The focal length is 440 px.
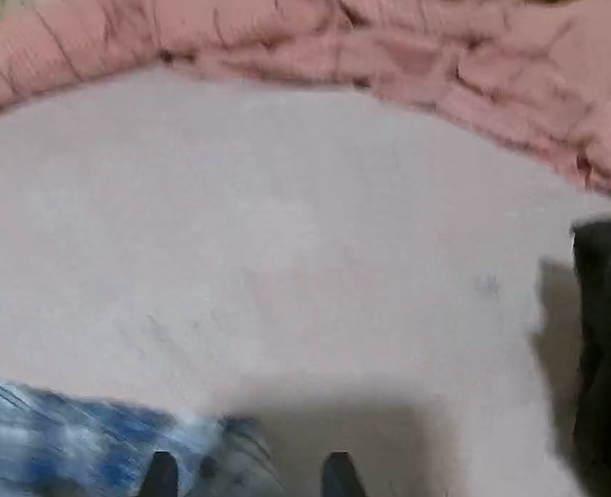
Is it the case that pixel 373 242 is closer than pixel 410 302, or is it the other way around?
pixel 410 302

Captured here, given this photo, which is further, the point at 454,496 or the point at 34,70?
the point at 34,70

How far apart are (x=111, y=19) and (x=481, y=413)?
2.678ft

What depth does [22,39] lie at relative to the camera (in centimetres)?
61.0

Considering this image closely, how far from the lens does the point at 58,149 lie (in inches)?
17.03

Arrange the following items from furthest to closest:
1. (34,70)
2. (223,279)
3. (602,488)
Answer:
(34,70) > (223,279) > (602,488)

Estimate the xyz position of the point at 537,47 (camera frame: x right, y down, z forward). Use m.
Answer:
(0.272, -0.249, 0.430)

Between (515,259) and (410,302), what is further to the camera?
(515,259)

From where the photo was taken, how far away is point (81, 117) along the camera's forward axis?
1.702 feet

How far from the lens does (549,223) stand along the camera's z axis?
304 millimetres

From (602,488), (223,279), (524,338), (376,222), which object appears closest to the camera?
(602,488)

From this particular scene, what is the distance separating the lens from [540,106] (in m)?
0.416

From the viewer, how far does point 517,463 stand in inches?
5.81

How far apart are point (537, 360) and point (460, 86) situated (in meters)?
0.372

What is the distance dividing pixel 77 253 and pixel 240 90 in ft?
1.157

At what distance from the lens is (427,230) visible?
0.282 m

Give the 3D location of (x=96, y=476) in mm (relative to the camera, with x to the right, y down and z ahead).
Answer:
(-79, 84, 137)

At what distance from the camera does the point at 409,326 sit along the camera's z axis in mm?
210

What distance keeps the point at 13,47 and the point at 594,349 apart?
0.867 m

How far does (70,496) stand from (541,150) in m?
0.466

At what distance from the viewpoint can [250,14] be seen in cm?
58.7

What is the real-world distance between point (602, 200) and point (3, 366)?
48.2cm

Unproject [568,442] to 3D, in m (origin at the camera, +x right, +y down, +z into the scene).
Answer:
(0.118, 0.075, 0.154)
